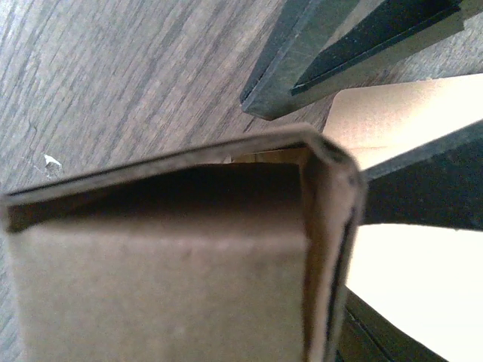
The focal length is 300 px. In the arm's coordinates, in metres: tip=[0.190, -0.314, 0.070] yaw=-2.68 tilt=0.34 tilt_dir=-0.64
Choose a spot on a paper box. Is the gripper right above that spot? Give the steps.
Paper box: at (173, 256)
Where the gripper would land: (265, 232)
Error right in the image ≈ -0.005 m
Error up in the image ≈ 0.028 m (measured in the arm's xy plane; from this camera angle, the point appears below the landing spot)
Image right, in the arm's axes = (cos(yaw), sin(yaw)) = (cos(-2.68), sin(-2.68)) = (-0.895, -0.445)
Image up, in the arm's axes = (-sin(yaw), cos(yaw)) = (0.445, -0.895)
Move = error right * image right + error up * image up = -0.005 * (-0.895, -0.445) + 0.028 * (0.445, -0.895) = (0.017, -0.023) m
Goal = tip + move = (0.190, -0.314) + (0.017, -0.023) = (0.207, -0.337) m
Length of the move = sqrt(0.017^2 + (-0.023)^2) = 0.029 m
Lined up (within 0.02 m)? 0.029 >= 0.02, so no
